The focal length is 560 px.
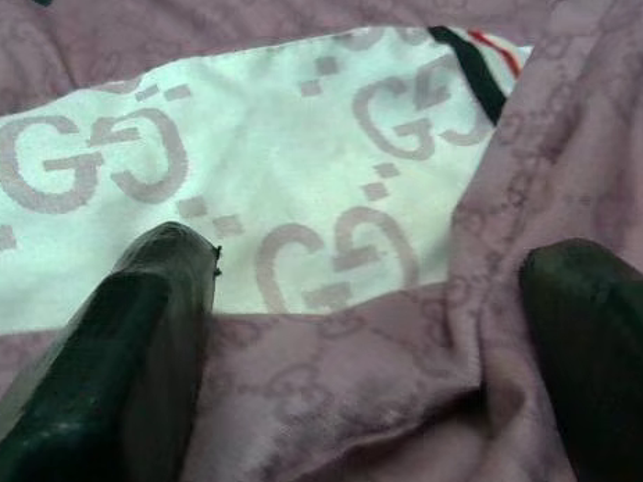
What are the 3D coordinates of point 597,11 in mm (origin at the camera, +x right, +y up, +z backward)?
(72, 60, -147)

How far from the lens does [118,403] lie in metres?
0.06

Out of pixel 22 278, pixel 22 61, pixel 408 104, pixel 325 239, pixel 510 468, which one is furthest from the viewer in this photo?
pixel 22 61

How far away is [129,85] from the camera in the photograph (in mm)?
141

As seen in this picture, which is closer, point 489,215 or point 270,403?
point 270,403

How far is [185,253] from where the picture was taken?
8.9 centimetres

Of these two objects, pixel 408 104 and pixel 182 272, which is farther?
pixel 408 104

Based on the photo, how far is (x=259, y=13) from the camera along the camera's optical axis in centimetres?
22.2

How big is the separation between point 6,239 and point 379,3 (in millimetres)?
180

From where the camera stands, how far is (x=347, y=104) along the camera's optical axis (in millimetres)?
152

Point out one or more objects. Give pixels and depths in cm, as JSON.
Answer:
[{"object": "white underside", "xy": [200, 168], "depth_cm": 13.1}]

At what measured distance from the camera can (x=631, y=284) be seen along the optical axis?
7.5 centimetres

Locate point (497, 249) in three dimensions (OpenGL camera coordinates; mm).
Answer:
(34, -2, -109)

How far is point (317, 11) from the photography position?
22.6 centimetres

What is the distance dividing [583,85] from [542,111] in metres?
0.01

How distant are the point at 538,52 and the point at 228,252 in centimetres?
9.2

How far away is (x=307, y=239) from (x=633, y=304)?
69mm

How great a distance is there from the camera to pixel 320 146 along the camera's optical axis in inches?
5.65
